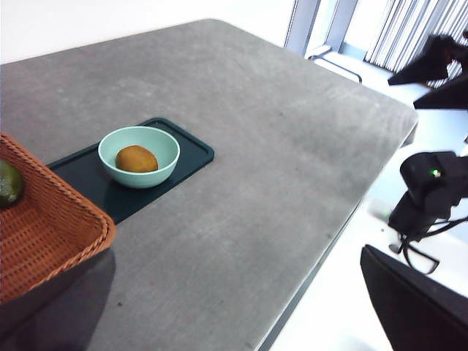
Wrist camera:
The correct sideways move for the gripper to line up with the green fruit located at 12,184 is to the left.
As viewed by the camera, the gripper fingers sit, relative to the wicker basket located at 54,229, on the right.
